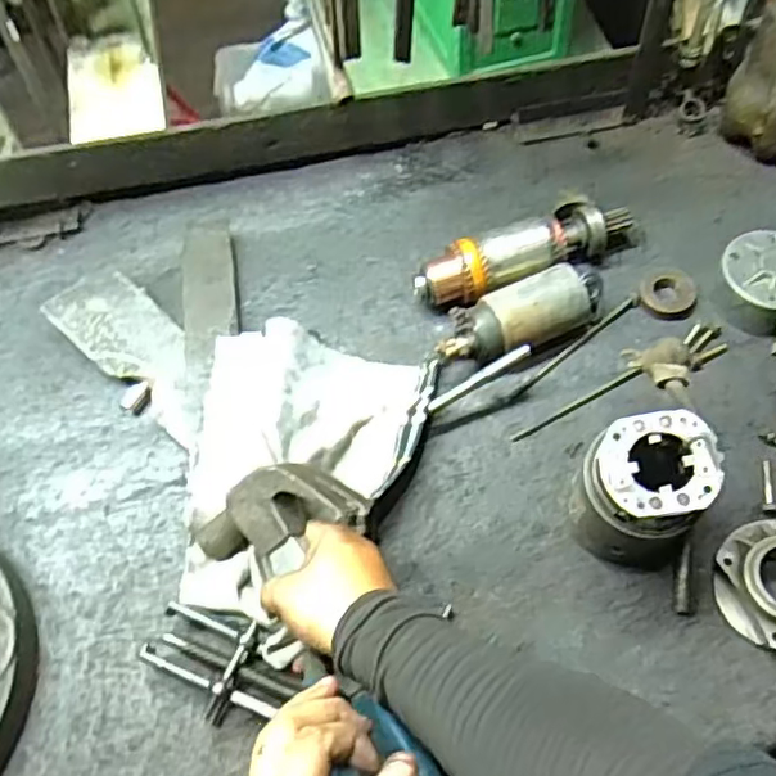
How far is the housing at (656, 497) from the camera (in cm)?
49.8
